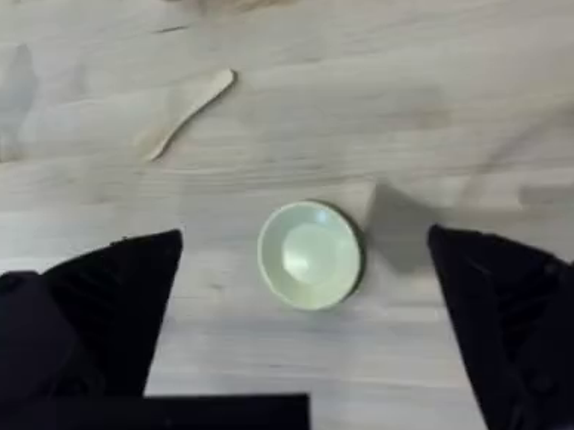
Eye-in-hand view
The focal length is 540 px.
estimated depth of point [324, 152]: 0.392 m.
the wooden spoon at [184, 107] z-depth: 0.435 m.
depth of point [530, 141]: 0.336 m.
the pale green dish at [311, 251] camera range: 0.398 m.
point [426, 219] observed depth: 0.367 m.
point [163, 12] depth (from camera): 0.437 m.
